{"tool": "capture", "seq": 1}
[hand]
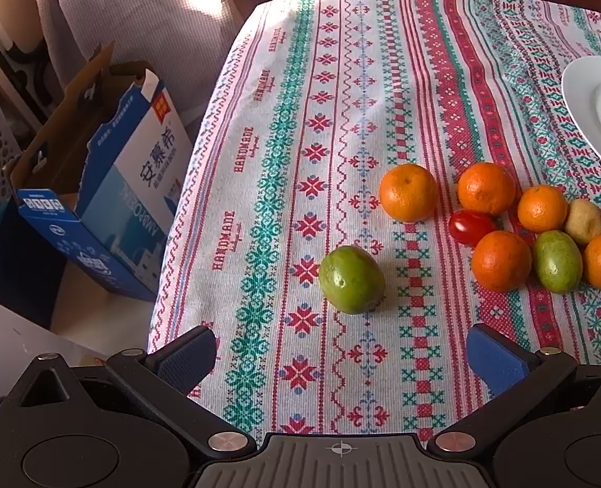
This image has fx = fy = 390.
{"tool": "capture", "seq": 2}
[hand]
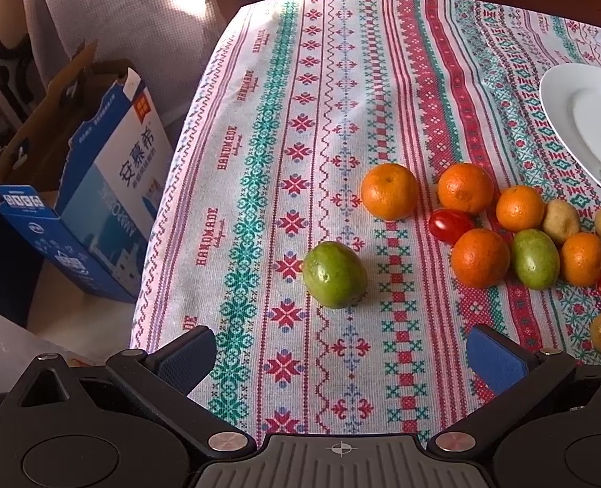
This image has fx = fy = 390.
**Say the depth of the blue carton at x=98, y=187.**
About 43.3 cm.

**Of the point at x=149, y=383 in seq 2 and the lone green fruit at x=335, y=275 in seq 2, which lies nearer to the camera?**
The point at x=149, y=383 in seq 2.

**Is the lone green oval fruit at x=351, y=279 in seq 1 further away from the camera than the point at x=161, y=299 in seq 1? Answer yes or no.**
No.

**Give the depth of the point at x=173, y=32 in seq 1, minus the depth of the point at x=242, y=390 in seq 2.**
30.5 cm.

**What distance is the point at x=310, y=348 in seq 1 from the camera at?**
About 18.4 cm.

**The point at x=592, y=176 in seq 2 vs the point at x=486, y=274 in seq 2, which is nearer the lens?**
The point at x=486, y=274 in seq 2.

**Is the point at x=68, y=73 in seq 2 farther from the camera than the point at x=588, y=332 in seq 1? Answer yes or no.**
Yes.

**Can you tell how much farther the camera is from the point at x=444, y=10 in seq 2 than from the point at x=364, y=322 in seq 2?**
About 15.3 cm.

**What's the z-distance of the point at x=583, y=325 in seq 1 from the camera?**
About 16.5 cm.

